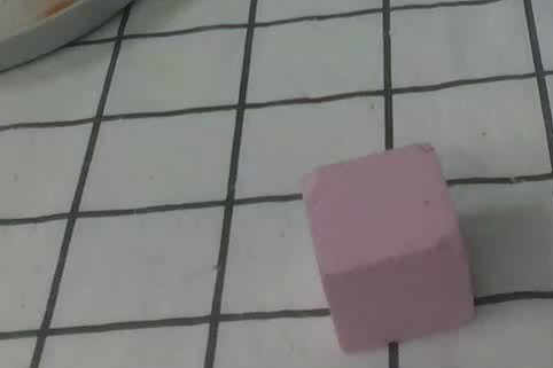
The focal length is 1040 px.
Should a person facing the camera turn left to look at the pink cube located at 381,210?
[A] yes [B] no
[A] yes
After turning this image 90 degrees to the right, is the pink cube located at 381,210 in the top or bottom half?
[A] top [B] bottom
[B] bottom
